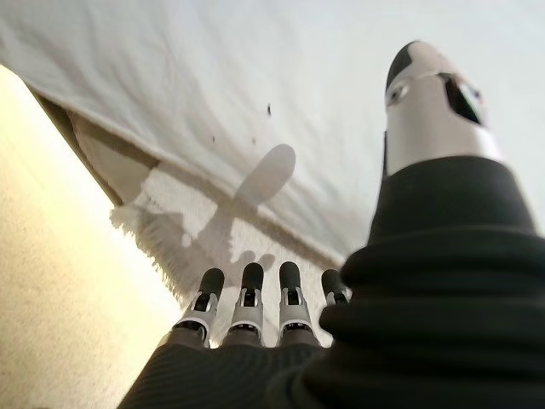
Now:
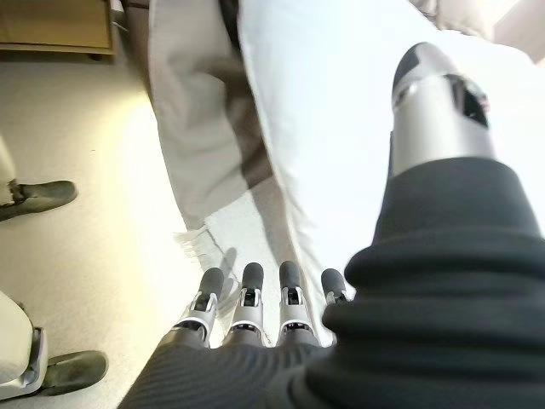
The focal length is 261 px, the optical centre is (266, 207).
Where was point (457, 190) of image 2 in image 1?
on the gripper
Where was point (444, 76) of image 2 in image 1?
on the gripper
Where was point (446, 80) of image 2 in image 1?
on the gripper
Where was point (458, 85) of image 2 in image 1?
on the gripper
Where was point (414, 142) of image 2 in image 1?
on the gripper
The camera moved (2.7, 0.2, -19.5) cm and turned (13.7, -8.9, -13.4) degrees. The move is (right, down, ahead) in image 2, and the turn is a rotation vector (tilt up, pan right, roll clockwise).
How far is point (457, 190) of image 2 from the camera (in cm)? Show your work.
Same point in image 1: it moves with the camera, so can't triangulate
Estimated depth ≈ 5.1 cm
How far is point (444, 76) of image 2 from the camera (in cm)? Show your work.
Same point in image 1: it moves with the camera, so can't triangulate
Estimated depth ≈ 6.2 cm
